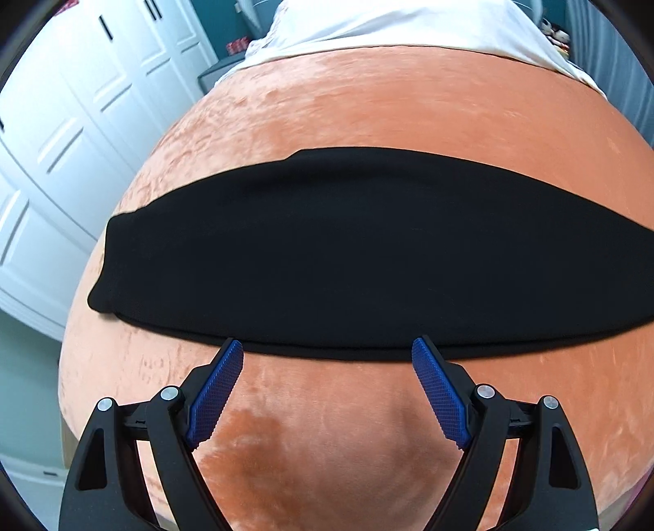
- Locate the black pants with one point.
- x=348, y=253
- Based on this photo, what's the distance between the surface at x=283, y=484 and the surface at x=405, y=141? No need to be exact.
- 14 inches
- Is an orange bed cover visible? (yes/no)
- Yes
